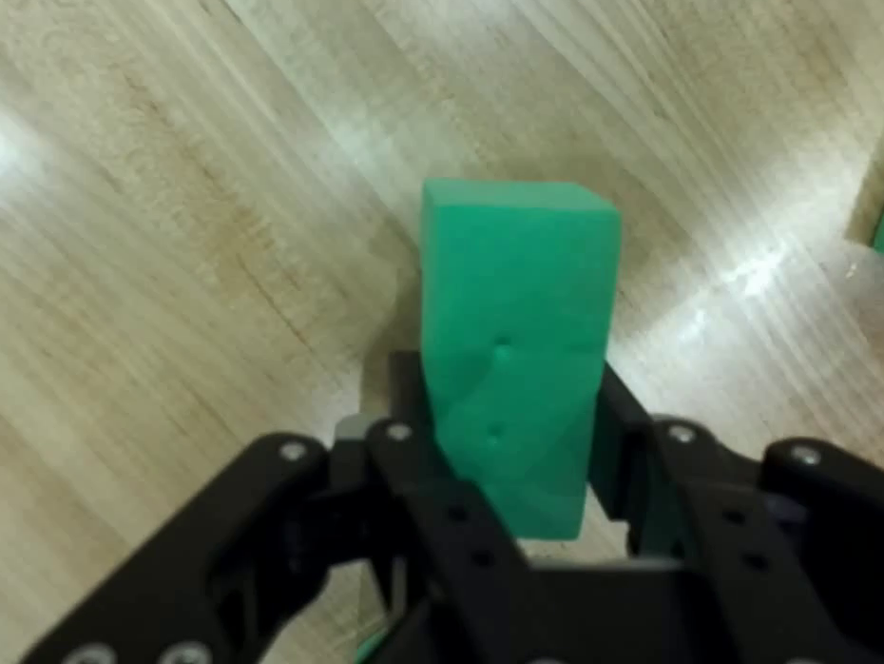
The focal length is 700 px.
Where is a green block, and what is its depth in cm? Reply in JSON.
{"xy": [522, 239], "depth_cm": 13.6}
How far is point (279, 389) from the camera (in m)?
0.203
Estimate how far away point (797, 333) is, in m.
0.189
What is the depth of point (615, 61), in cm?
17.0
